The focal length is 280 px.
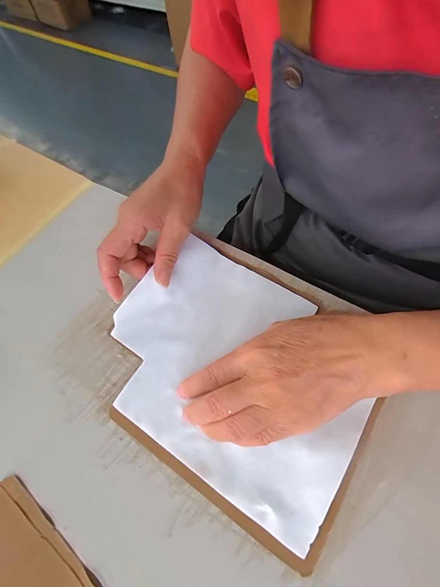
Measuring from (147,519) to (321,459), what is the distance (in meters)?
0.139

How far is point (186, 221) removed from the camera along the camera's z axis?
0.267 m

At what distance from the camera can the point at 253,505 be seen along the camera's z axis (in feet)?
0.696

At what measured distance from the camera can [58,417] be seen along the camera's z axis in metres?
0.251

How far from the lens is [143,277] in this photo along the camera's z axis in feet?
0.924

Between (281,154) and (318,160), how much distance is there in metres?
0.039

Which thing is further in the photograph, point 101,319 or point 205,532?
point 101,319

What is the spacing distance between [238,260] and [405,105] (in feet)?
0.611

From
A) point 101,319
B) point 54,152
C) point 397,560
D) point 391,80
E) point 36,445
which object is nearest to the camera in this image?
point 391,80

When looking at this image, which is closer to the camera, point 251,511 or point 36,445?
point 251,511

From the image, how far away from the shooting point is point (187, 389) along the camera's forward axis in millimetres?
237

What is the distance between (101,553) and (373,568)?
191 millimetres

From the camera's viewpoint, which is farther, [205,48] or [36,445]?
[205,48]

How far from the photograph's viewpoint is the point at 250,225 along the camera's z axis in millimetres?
435

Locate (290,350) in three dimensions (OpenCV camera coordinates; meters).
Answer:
(0.050, 0.041, 0.201)

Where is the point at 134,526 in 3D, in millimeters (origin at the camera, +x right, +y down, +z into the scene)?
(-64, 174, 212)

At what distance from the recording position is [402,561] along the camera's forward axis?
0.194 meters

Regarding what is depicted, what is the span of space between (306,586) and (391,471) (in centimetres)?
9.8

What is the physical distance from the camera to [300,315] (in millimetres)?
274

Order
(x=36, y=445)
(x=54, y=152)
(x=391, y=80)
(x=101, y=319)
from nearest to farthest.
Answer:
(x=391, y=80) → (x=36, y=445) → (x=101, y=319) → (x=54, y=152)

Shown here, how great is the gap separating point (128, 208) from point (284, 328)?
171mm

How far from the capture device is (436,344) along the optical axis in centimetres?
18.1

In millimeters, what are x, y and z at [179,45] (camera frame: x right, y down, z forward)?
(-234, -1436, 1643)
